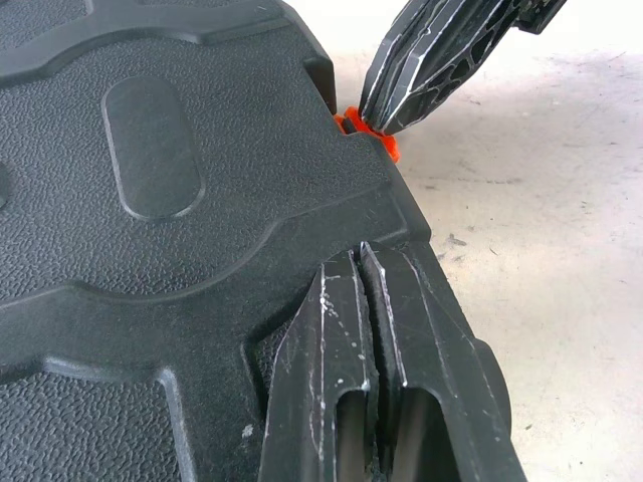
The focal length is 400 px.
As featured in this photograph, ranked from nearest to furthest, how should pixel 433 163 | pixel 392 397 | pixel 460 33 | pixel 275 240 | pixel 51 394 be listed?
pixel 392 397, pixel 51 394, pixel 275 240, pixel 460 33, pixel 433 163

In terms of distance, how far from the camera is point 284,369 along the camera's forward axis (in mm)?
64

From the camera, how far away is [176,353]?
9.0cm

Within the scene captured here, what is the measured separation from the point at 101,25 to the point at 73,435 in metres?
0.14

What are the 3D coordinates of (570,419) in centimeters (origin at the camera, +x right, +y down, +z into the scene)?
(8.3, 6.0, 13.2)

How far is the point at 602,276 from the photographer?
0.16 m

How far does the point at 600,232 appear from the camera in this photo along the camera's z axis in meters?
0.17

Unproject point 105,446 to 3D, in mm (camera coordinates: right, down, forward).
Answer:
(-45, 43, 81)

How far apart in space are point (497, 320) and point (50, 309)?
0.465 ft

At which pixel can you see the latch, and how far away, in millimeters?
[353, 123], 145 millimeters

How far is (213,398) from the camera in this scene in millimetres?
84

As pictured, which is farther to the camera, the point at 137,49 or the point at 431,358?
the point at 137,49

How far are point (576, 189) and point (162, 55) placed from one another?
0.19m

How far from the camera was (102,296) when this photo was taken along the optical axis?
0.10 metres

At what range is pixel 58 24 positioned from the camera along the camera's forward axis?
0.493 ft

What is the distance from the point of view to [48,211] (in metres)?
0.12

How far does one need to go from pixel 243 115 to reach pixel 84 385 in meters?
0.09

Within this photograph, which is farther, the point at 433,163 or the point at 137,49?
the point at 433,163
